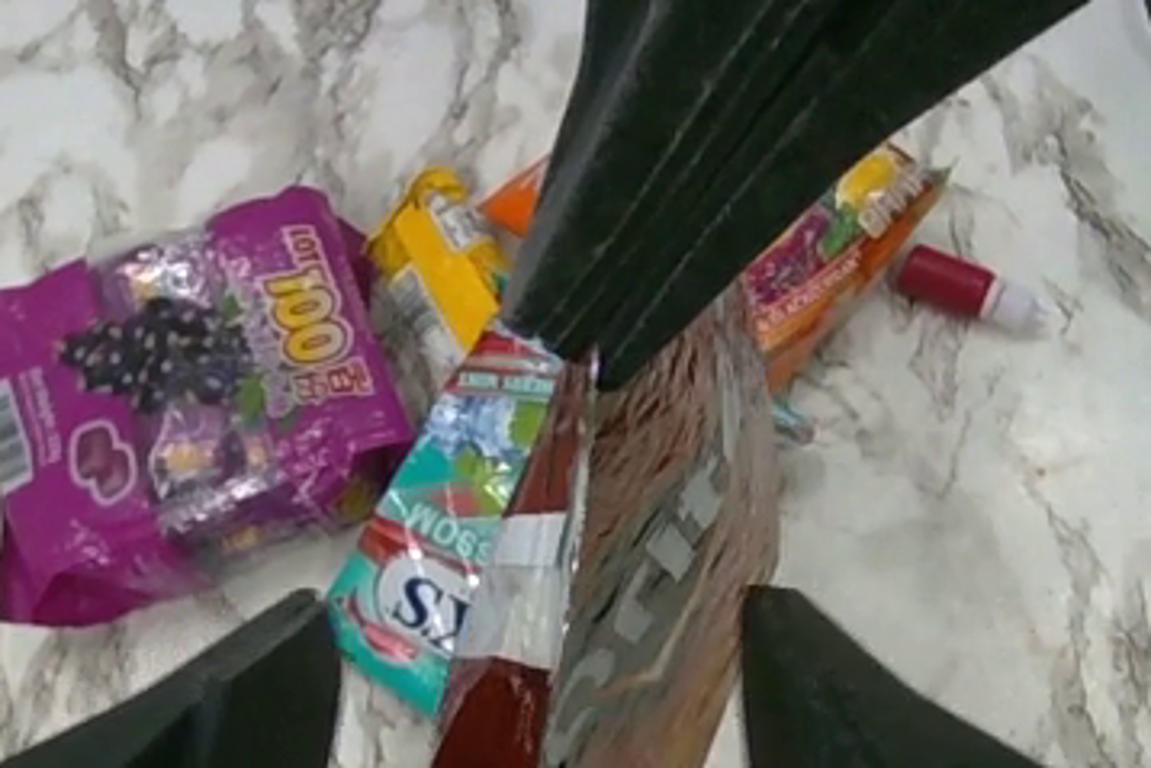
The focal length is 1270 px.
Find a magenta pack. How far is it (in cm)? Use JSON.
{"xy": [194, 409], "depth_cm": 47.4}
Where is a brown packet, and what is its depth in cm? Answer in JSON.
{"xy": [596, 650], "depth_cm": 14.1}
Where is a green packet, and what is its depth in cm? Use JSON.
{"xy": [403, 589], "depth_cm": 46.7}
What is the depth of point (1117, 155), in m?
0.521
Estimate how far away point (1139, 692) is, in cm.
44.8
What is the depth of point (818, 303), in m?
0.480
